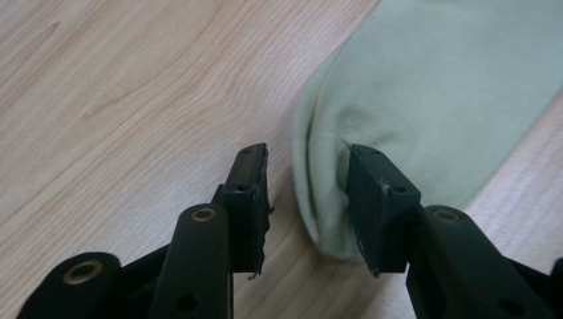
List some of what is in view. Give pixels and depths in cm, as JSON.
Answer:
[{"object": "sock", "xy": [430, 85], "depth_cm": 11.6}]

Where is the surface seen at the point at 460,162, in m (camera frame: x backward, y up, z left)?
(-0.110, -0.001, -0.068)

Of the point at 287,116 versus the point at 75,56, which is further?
the point at 75,56

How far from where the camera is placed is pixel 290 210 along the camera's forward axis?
0.115m

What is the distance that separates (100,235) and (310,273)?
8.9 centimetres

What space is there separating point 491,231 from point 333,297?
62 millimetres

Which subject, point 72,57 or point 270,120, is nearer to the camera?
point 270,120

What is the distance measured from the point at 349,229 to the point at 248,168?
0.124 ft

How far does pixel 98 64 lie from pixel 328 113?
12.3cm

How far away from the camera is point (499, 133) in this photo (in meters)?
0.112

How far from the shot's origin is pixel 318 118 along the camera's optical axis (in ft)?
0.329

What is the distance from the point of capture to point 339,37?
0.434ft

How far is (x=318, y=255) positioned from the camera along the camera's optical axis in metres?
0.109

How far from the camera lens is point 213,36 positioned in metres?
0.141

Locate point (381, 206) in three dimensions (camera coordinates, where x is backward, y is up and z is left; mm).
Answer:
(-71, -12, -25)

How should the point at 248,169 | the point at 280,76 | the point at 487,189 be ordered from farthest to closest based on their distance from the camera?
the point at 280,76 > the point at 487,189 > the point at 248,169

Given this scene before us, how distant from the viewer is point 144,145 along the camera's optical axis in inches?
5.11

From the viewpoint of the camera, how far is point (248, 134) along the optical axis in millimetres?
125
